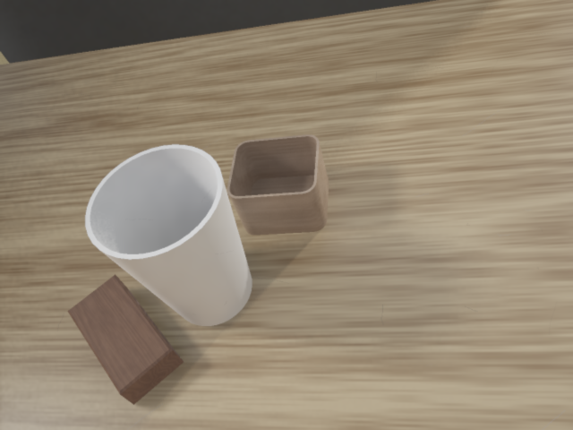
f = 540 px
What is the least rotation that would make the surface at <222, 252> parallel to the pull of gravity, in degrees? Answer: 6 degrees.
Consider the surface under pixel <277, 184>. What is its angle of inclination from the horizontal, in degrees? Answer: 0 degrees.
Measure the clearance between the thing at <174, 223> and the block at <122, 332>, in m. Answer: 0.016 metres.
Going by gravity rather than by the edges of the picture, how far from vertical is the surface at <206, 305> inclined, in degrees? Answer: 7 degrees.
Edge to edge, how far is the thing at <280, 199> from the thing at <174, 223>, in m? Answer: 0.018 metres.
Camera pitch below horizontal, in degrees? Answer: 51 degrees.
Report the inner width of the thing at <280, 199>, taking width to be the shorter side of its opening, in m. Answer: 0.056 metres.
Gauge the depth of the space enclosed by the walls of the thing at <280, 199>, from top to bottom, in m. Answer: 0.046 metres.
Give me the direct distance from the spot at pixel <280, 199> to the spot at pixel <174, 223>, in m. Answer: 0.079 metres.
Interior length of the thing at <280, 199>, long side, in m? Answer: 0.064 metres.
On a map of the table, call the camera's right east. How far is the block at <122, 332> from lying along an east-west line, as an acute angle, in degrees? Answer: 50 degrees.
